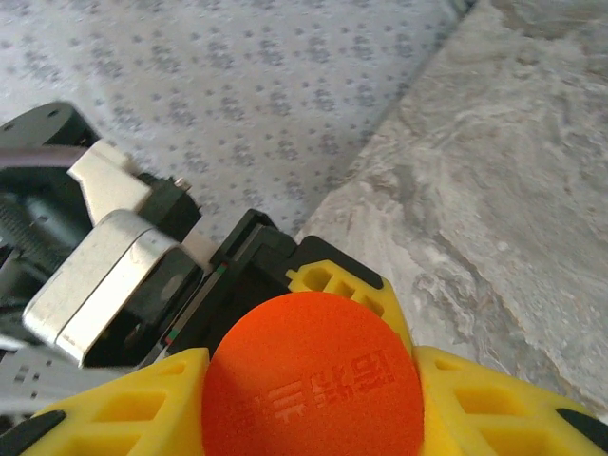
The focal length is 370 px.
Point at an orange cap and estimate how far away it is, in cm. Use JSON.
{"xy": [311, 377], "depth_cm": 8.2}
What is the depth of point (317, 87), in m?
0.69
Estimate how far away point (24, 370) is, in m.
0.39
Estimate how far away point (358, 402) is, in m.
0.08
